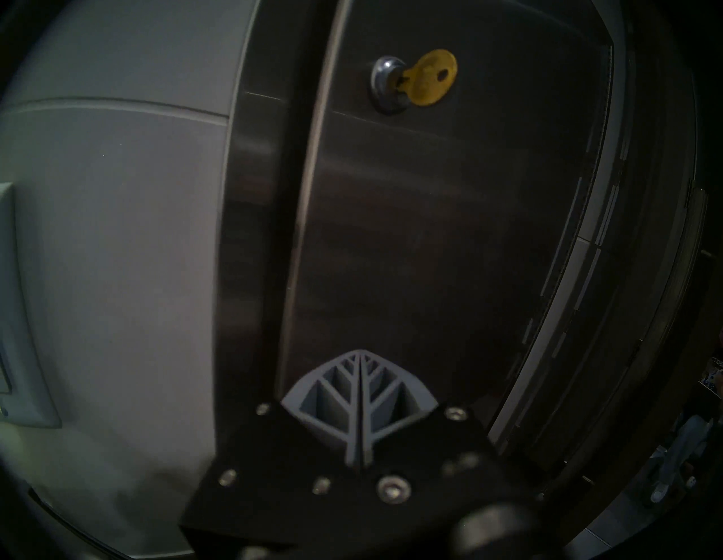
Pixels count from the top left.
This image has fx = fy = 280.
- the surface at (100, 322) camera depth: 3.9 inches
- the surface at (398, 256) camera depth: 6.8 inches
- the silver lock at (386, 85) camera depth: 4.7 inches
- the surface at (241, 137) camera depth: 4.1 inches
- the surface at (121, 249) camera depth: 3.8 inches
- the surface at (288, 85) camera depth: 4.1 inches
